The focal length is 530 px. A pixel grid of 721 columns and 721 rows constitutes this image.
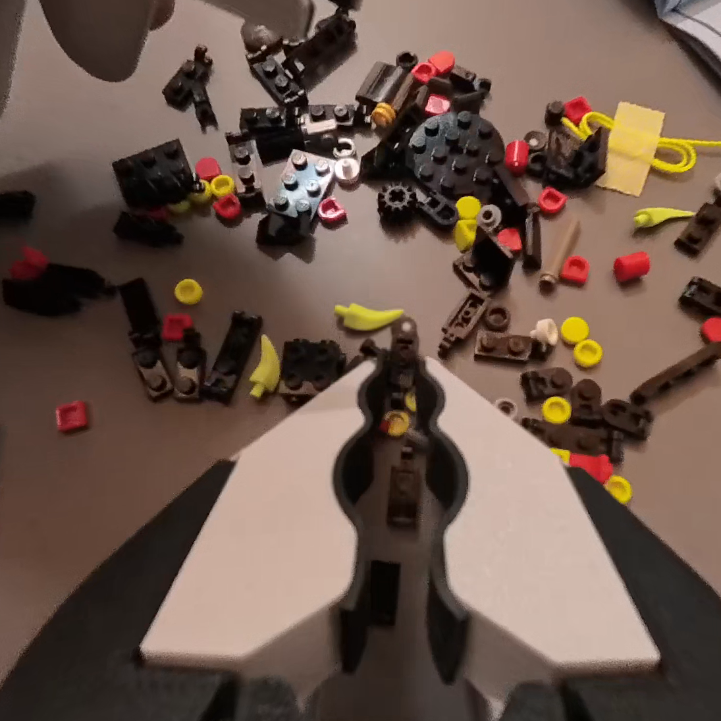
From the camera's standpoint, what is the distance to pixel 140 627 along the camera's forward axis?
0.066m

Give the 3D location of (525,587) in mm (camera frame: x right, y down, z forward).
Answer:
(23, 31, 68)

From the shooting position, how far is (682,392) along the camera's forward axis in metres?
0.148

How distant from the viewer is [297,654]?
0.211ft

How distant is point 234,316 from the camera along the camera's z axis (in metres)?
0.167

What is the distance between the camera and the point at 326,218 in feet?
0.581

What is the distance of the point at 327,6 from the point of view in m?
0.213

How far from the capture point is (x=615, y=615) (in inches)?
2.48

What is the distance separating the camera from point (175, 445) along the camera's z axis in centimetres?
16.0

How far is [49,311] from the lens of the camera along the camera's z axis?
0.177 metres
